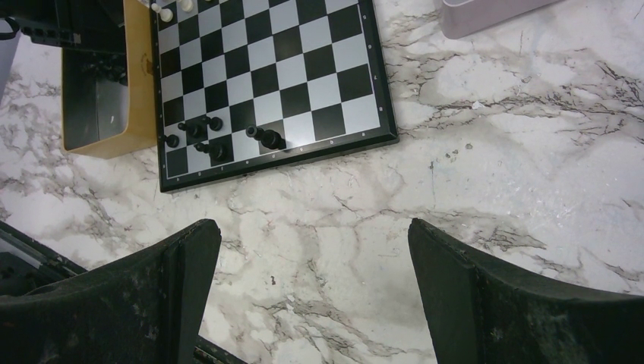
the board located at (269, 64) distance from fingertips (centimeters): 25.4
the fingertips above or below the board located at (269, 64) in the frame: below
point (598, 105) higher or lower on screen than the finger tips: higher
